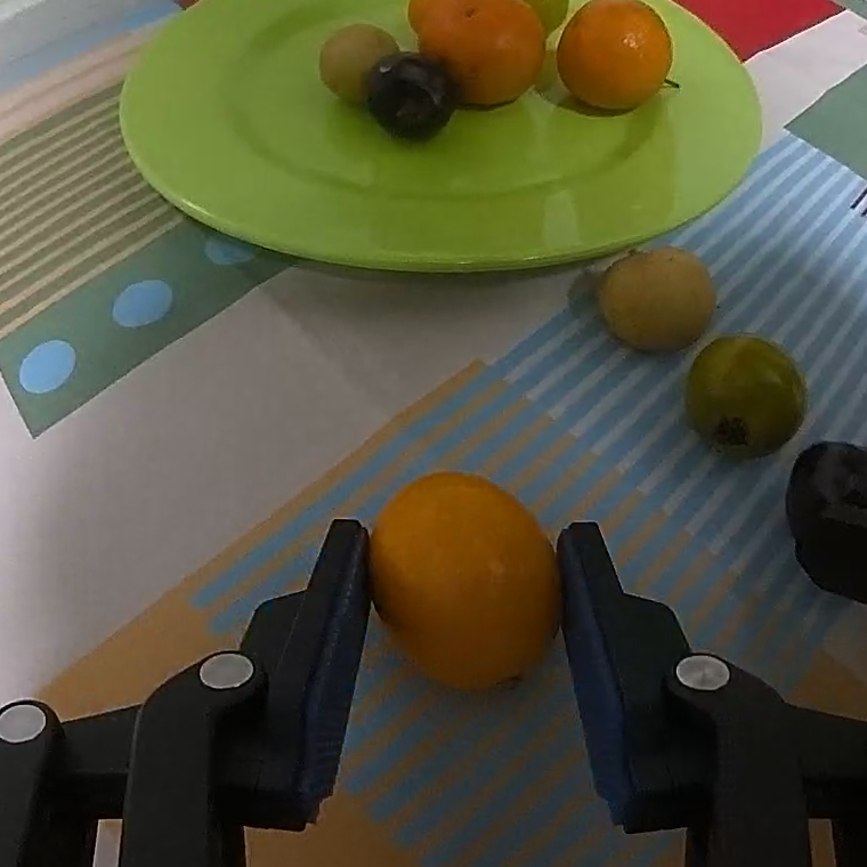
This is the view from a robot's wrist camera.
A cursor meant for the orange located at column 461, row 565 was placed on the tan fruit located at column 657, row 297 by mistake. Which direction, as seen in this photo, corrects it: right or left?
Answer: Left
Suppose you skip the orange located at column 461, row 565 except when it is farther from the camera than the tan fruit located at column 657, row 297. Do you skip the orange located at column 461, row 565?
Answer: Yes
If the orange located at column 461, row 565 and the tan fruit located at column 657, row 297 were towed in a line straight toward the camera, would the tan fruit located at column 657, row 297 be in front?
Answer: No
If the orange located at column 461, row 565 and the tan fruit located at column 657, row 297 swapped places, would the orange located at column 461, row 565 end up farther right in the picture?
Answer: Yes
